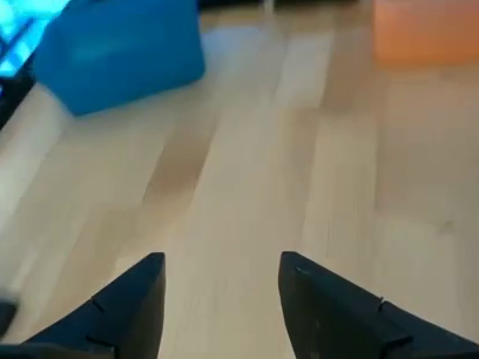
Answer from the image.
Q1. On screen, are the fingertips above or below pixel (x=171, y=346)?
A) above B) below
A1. A) above

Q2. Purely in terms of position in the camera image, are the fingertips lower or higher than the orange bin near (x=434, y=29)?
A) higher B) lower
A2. B) lower

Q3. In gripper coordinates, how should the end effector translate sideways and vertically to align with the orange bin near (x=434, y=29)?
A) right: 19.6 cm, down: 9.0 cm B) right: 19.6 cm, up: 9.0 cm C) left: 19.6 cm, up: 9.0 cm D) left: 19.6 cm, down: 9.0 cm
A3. B) right: 19.6 cm, up: 9.0 cm

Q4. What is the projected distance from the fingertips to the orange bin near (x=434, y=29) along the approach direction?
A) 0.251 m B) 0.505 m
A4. A) 0.251 m

